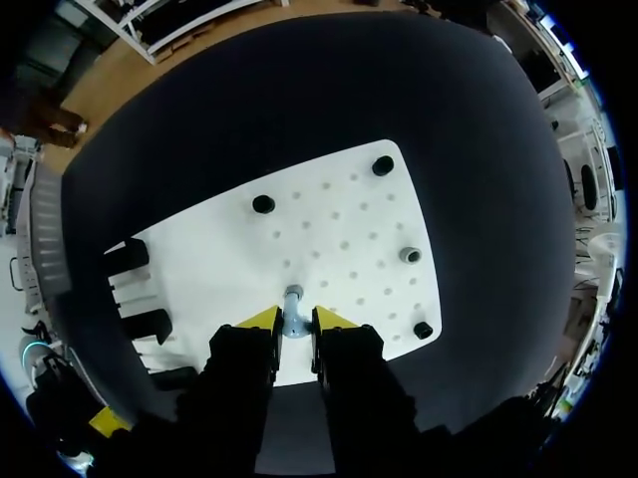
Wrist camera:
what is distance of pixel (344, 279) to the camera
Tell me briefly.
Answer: I'd say 5.3 inches.
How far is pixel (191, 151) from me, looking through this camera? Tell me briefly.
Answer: Depth: 5.7 inches.
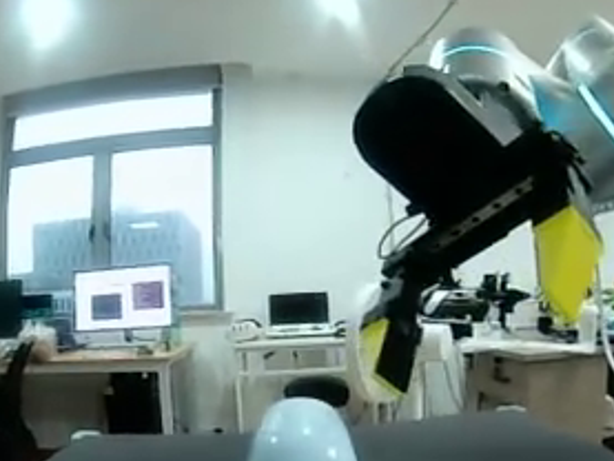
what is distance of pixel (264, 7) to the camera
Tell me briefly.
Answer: I'd say 92.3 inches.
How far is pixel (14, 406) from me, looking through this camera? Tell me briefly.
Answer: Depth: 53.2 inches.
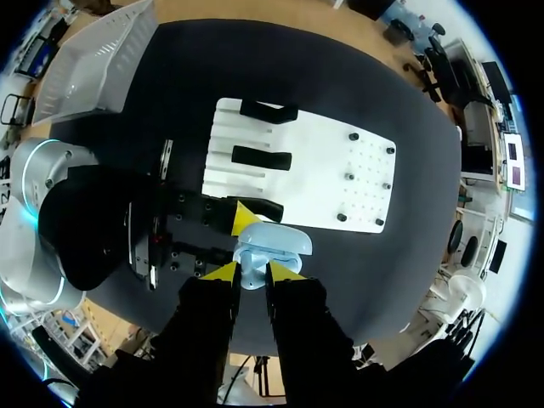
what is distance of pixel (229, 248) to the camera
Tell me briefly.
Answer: I'd say 9.8 inches.
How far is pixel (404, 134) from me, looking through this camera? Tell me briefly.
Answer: Depth: 9.5 inches.
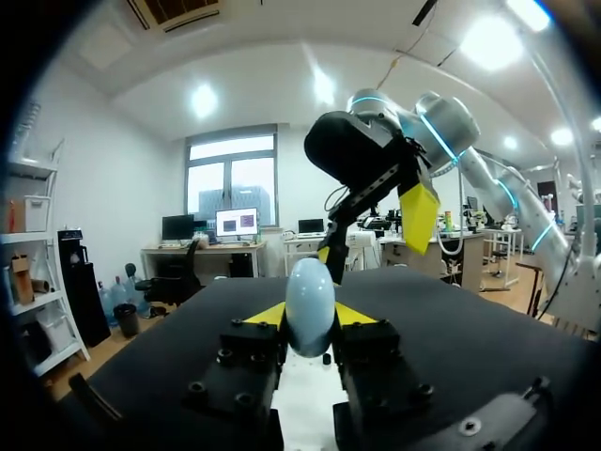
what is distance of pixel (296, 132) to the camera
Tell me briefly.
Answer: I'd say 110.6 inches.
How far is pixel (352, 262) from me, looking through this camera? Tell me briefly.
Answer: Depth: 49.6 inches.
